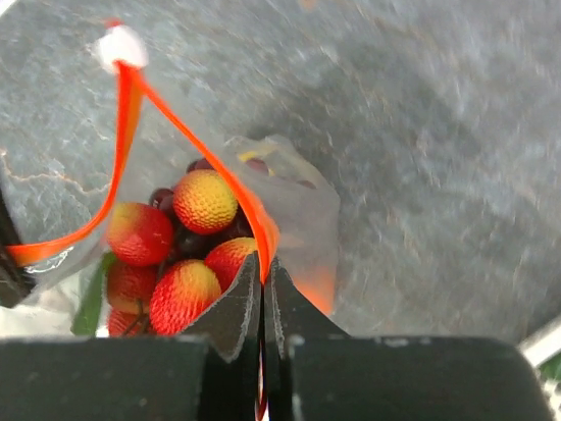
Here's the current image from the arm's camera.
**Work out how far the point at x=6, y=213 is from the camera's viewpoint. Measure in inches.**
5.7 inches.

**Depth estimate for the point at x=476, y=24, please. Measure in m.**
0.329 metres.

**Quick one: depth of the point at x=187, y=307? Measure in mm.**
177 millimetres.

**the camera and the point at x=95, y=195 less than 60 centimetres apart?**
Yes.

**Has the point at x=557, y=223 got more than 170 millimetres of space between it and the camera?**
Yes.

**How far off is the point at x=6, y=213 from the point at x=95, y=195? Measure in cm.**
29.2 centimetres.

